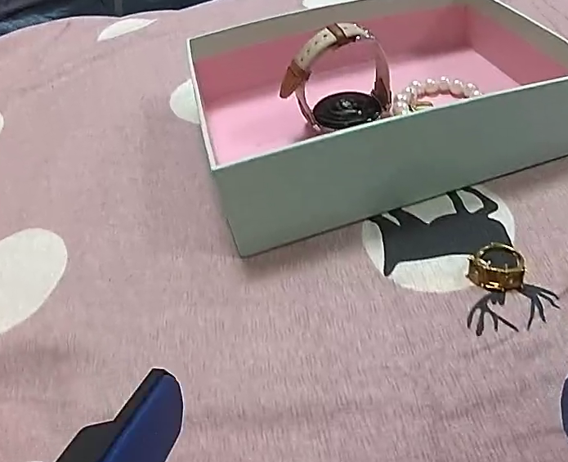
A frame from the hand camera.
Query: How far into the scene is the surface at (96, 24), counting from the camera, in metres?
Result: 0.460 m, roughly.
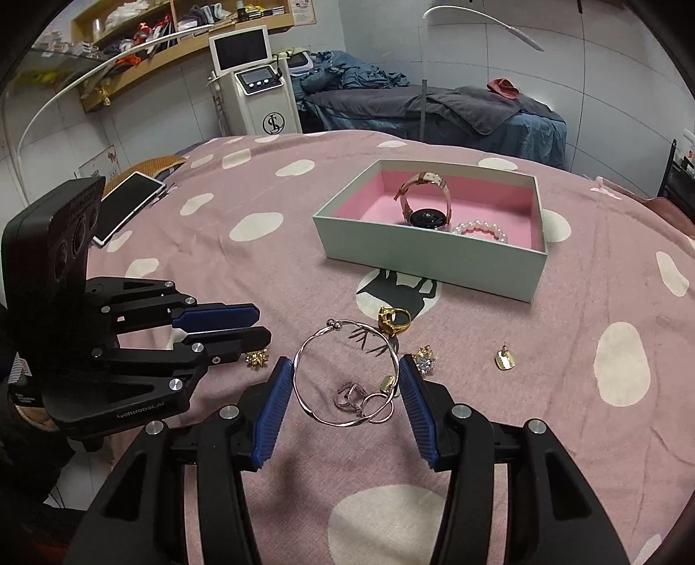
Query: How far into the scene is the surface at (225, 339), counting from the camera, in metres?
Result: 0.140 m, roughly.
